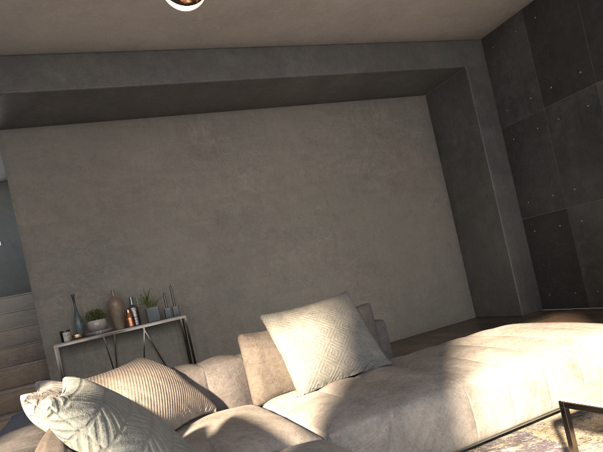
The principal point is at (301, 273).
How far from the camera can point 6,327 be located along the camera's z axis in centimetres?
538

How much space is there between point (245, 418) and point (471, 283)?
464 centimetres

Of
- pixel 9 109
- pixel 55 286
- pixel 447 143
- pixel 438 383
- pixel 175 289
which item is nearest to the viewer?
pixel 438 383

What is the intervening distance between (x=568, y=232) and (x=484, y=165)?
3.66 ft

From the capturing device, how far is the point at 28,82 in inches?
157

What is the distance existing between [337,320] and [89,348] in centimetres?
290

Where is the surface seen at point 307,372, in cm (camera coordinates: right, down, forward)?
(3, 47, 249)

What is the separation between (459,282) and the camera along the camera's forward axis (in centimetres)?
622

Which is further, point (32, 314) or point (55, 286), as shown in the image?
point (32, 314)

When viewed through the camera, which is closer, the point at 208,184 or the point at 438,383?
the point at 438,383

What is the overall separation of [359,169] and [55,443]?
5.15m

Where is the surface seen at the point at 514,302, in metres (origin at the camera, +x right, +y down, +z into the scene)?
(2.31, 0.32, 5.65)

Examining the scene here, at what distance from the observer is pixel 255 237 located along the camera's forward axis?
17.5ft

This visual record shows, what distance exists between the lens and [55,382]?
200 cm

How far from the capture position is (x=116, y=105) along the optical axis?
4.59 meters

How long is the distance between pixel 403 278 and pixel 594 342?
11.5ft

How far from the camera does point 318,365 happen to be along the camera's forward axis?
251 centimetres

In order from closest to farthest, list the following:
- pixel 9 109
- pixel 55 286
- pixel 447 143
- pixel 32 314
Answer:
pixel 9 109
pixel 55 286
pixel 32 314
pixel 447 143

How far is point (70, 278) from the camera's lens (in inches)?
183

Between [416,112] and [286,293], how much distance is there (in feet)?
9.05

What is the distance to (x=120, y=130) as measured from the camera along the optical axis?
16.2ft

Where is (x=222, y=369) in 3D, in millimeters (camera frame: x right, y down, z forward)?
(-400, 490, 2646)

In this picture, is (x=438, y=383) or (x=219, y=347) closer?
(x=438, y=383)
